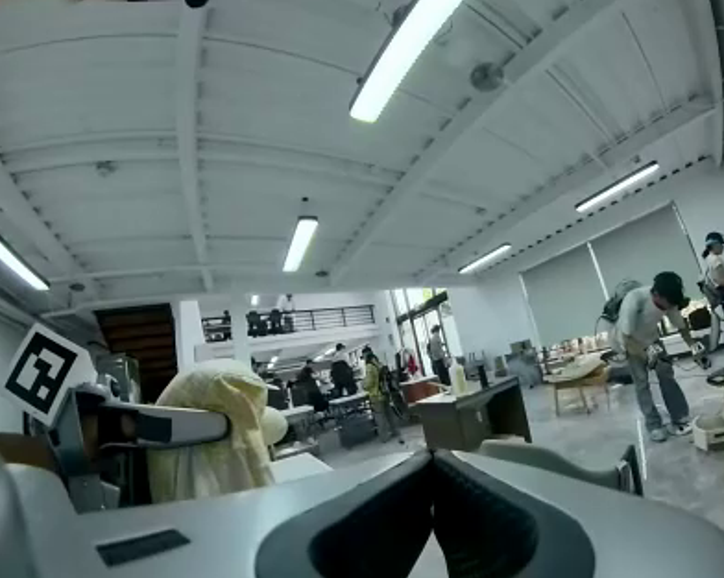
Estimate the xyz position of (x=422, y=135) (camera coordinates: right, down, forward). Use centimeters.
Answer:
(45.4, -132.1, 223.0)

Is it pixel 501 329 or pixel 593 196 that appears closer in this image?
pixel 593 196

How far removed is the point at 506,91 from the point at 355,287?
3497mm

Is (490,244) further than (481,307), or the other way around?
(481,307)

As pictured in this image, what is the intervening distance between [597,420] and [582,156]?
295.3 cm

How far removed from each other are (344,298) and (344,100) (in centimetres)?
339.3

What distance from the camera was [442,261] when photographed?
4659mm

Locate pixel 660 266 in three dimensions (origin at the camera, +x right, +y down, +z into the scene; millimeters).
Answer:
(4380, -490, 2694)

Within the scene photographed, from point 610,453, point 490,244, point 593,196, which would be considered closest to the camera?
point 610,453

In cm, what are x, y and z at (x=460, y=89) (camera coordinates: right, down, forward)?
(64.1, -150.8, 178.2)

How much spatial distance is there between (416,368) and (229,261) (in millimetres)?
3218

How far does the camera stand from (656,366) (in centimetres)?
124.1

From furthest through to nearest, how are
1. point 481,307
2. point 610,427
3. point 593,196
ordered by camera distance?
1. point 481,307
2. point 593,196
3. point 610,427

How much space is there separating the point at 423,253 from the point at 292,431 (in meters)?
3.493

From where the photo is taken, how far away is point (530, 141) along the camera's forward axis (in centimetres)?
226.9

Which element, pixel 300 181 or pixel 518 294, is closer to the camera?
pixel 300 181

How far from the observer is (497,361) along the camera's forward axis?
4318mm

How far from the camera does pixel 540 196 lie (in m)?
3.101

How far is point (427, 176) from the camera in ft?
8.004

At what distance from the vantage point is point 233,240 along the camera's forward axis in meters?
3.393

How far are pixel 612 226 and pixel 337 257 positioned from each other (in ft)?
14.511

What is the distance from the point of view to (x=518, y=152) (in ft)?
7.959

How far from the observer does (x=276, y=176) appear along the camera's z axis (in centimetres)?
252.9
